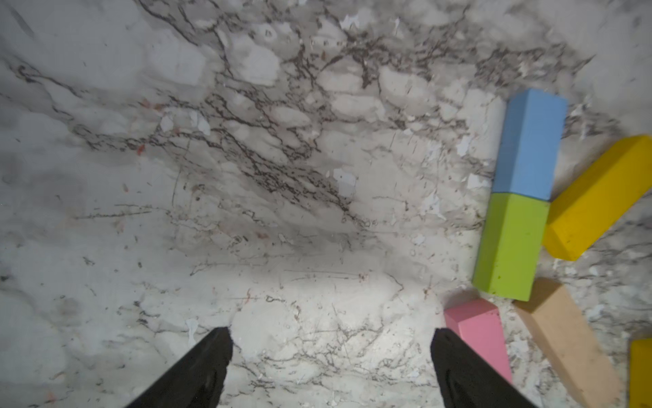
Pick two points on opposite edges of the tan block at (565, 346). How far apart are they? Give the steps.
True span ≈ 3.3 cm
Edges: (548, 358), (591, 330)
Span in pixels = sqrt((591 - 548)^2 + (358 - 330)^2) = 51 px
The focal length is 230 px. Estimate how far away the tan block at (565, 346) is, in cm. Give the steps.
Depth = focal length * true span / span in pixels = 230 * 3.3 / 51 = 14.9 cm
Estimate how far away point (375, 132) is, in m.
0.14
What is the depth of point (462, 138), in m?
0.15
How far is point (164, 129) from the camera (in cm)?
13.0
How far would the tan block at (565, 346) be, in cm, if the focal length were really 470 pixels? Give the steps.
Depth = focal length * true span / span in pixels = 470 * 3.3 / 51 = 30.4 cm
